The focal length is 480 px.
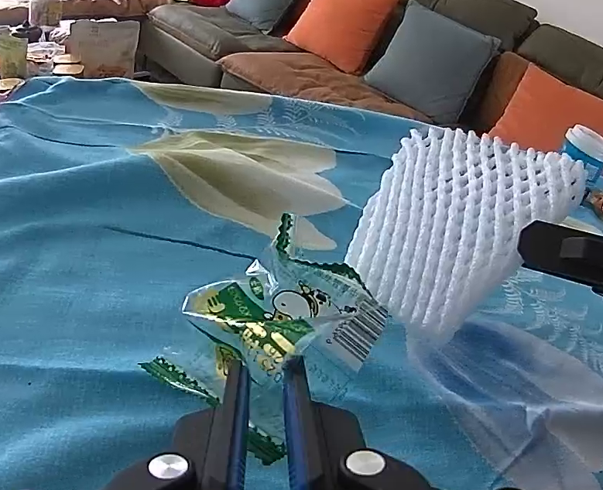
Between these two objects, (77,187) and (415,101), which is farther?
(415,101)

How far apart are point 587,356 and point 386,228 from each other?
18.2 centimetres

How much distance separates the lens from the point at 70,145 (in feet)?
0.988

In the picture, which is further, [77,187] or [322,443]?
[77,187]

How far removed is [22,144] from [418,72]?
1514 mm

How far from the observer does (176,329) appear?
0.205m

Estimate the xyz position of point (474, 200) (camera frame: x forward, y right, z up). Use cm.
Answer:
(19.7, 7.5, 1.9)

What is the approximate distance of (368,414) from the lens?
0.644 ft

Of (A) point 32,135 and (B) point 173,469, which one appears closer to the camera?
(B) point 173,469

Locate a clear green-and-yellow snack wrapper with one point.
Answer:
(280, 316)

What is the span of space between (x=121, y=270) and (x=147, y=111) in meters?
0.189

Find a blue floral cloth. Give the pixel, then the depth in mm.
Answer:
(42, 293), 198 mm

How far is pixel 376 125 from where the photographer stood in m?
0.438

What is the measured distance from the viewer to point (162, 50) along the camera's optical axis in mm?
2008

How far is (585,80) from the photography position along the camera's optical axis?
1.316 m

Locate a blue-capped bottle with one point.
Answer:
(587, 155)

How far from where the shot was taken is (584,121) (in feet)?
3.916

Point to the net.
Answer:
(452, 232)

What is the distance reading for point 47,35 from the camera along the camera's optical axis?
1.345m

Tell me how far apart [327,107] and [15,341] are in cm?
33.2

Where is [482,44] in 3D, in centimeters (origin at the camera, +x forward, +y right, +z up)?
(143.2, 62.3, 67.5)
